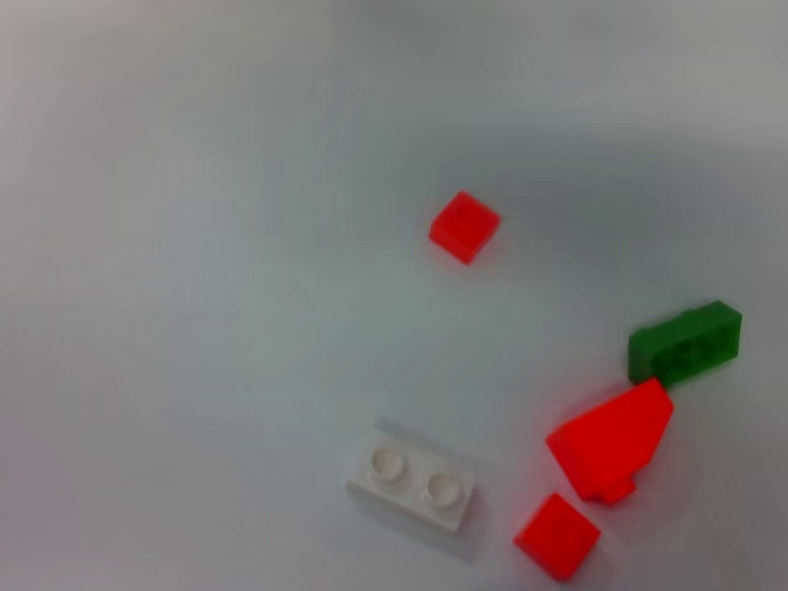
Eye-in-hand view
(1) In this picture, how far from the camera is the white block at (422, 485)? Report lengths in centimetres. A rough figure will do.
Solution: 20
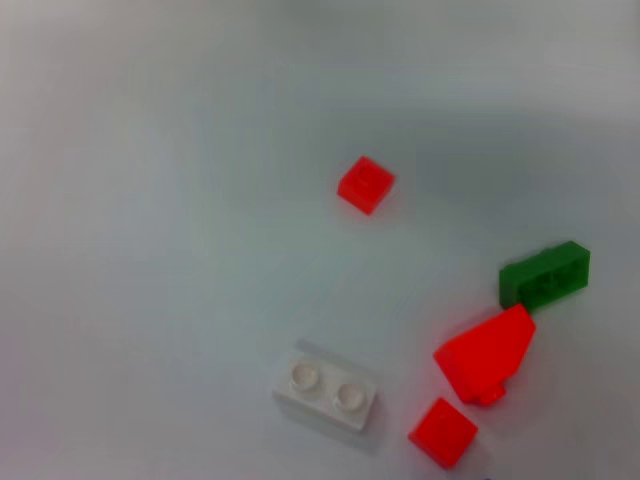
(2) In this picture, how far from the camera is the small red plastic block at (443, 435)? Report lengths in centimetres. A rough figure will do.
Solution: 19
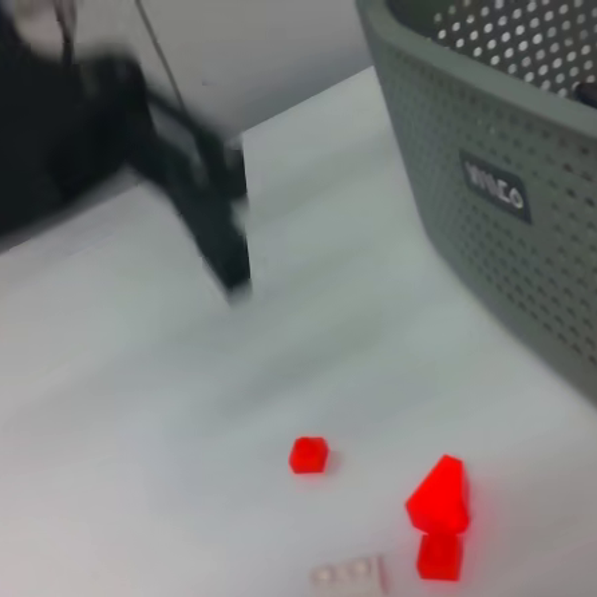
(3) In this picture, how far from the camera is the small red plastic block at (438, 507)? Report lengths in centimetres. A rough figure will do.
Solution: 34
